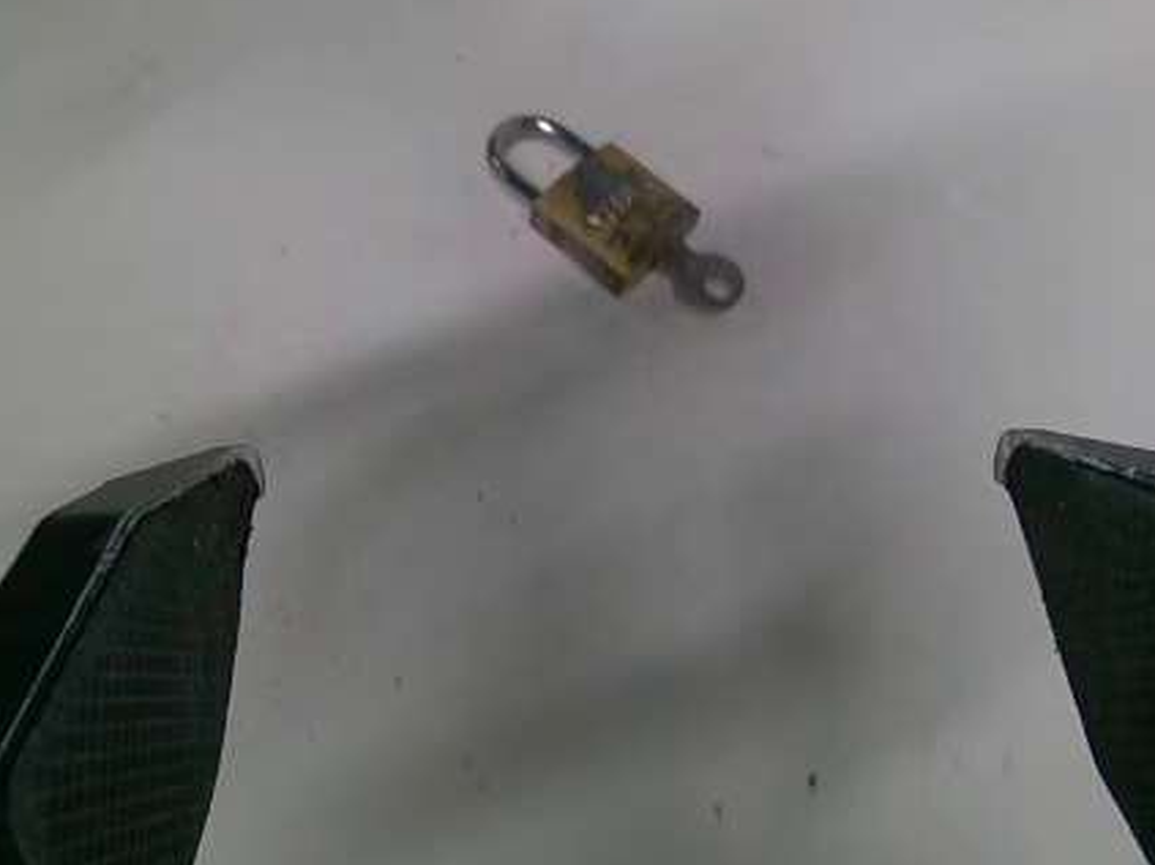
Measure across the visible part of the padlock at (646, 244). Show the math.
Real span: about 5.9 cm
Edge pixels: (503, 123), (724, 310)
Apparent span = sqrt((724 - 503)^2 + (310 - 123)^2) = 289 px
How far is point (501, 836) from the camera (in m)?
0.15
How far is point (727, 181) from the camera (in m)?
0.22
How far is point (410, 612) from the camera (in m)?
0.16
